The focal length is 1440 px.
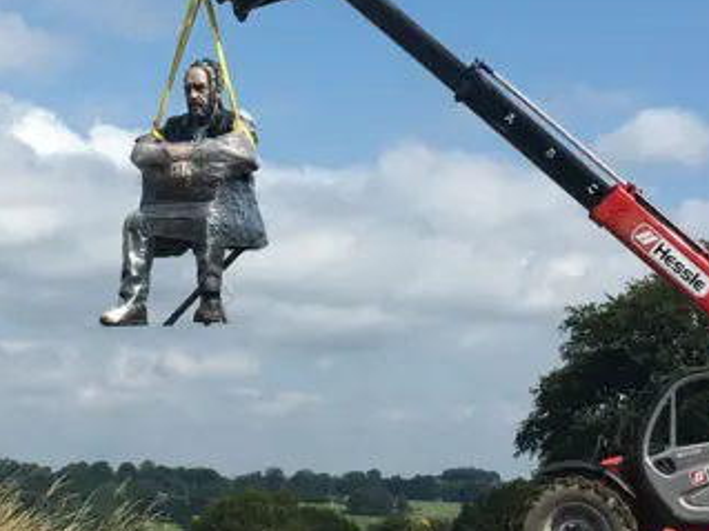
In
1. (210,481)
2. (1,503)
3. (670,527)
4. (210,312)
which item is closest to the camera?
(210,312)

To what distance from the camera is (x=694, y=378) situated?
13.3m

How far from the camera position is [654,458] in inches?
531

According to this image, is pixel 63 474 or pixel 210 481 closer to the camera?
pixel 63 474

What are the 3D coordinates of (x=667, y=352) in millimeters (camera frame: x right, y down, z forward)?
(8366, 2321, 38959)

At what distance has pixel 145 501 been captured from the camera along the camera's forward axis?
38.3 feet

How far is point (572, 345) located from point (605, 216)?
91.3ft

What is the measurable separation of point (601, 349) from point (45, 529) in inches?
1280

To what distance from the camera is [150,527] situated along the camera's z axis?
1142 centimetres

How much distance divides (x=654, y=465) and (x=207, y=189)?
7084 mm

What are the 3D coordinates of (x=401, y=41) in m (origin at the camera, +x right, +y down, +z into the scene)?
(0.48, -2.33, 15.02)

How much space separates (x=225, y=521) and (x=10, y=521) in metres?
7.39

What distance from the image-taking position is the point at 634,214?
15045mm

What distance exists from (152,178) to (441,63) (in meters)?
7.80

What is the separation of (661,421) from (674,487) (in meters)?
0.70

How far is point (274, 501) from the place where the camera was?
1968 centimetres

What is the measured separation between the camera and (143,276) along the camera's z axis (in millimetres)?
7721

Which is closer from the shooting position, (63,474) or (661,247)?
(63,474)

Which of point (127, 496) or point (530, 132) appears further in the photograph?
point (530, 132)

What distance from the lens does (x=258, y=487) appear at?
824 inches

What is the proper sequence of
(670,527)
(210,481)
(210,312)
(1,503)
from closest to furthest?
(210,312)
(1,503)
(670,527)
(210,481)

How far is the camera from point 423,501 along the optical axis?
97.8 feet

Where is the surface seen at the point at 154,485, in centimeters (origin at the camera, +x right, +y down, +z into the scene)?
(-174, 192, 1246)
